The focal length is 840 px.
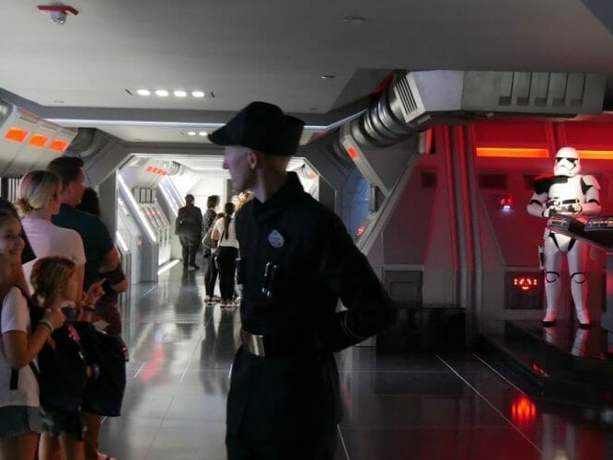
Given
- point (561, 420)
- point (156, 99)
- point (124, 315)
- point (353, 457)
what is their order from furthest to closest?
1. point (124, 315)
2. point (156, 99)
3. point (561, 420)
4. point (353, 457)

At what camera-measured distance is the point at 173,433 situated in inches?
251

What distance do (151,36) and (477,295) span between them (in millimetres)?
6063

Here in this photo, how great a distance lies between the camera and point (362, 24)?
5.66m

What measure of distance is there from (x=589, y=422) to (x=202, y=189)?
120 ft

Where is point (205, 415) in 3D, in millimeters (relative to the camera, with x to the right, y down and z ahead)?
(-808, 1492, 6919)

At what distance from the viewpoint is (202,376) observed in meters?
8.43

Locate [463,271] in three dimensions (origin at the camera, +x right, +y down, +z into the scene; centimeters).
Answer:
(204, 55, 1091)

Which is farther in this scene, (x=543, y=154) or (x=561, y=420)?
(x=543, y=154)

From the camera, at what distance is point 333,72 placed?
7696mm

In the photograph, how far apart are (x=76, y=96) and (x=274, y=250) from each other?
7.61m

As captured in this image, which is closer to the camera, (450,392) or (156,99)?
(450,392)

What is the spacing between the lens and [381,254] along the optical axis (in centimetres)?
1105

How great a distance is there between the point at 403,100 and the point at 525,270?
2.94 m

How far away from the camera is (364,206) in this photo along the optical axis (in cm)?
1897

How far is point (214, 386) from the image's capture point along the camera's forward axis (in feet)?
26.2

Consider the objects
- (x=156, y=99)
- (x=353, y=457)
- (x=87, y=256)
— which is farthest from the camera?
(x=156, y=99)

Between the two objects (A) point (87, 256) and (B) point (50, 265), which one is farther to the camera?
(A) point (87, 256)

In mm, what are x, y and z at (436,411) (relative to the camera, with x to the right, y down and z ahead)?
(1110, 1546, 7188)

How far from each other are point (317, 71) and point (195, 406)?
10.3 ft

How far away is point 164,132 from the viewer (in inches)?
574

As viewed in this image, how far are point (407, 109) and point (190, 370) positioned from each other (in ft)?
12.1

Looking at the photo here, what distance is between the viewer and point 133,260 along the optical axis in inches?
680
